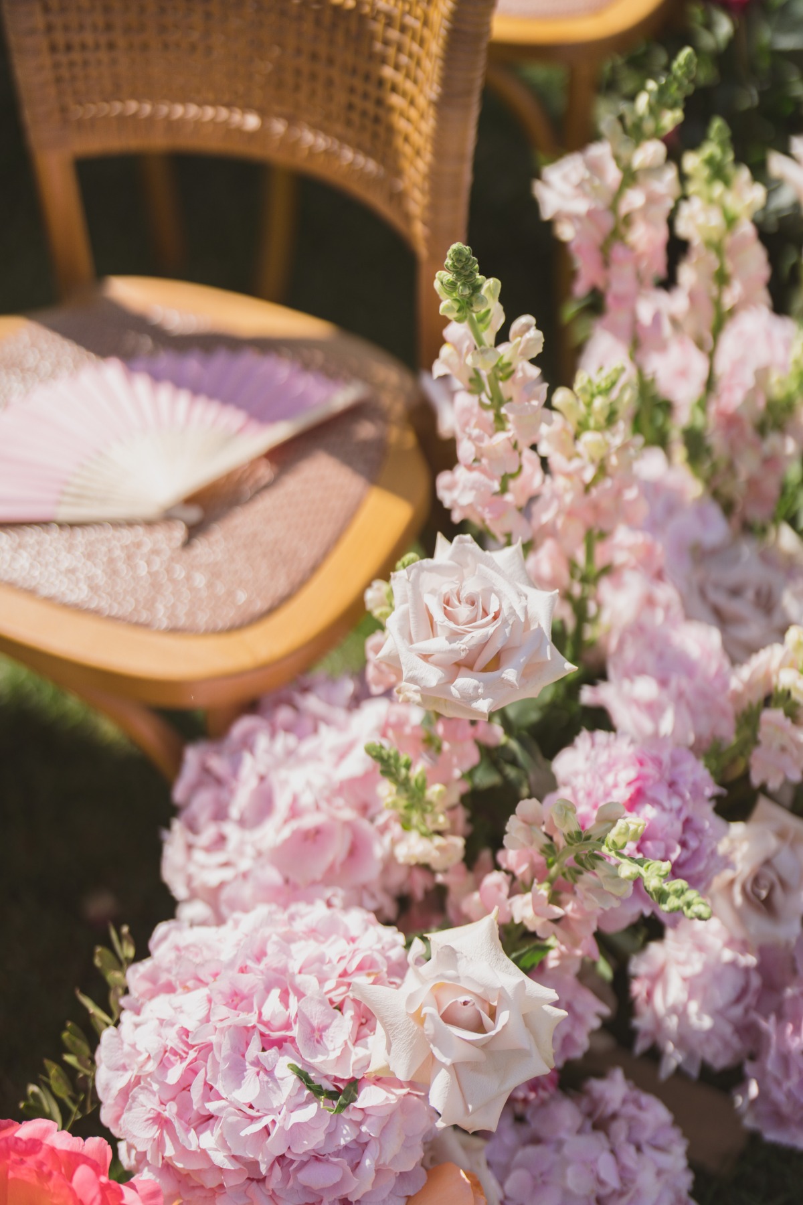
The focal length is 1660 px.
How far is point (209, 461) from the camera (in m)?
1.098
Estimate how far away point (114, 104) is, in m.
1.181
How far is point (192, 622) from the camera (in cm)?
101.3
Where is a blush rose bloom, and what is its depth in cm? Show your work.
Position in the image: (464, 1024)
Opposite edges: (435, 933), (495, 1128)
Apparent size = √((495 − 435)² + (1128 − 933)²) = 204 px
Actual size ≈ 9.0 cm
Depth = focal length × actual size ÷ apparent size = 1660 × 9.0 ÷ 204 = 73.2 cm
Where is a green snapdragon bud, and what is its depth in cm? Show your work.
Position in the image: (662, 99)
Opposite edges: (634, 140), (694, 54)
Apparent size = √((694 − 634)² + (140 − 54)²) = 105 px
Actual size ≈ 5.7 cm
Depth = focal length × actual size ÷ apparent size = 1660 × 5.7 ÷ 105 = 90.1 cm
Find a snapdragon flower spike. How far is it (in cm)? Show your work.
Position in the image: (418, 811)
Opposite edges: (378, 741), (447, 869)
Apparent size = √((447 − 378)² + (869 − 741)²) = 145 px
Actual size ≈ 7.4 cm
Depth = focal length × actual size ÷ apparent size = 1660 × 7.4 ÷ 145 = 84.7 cm
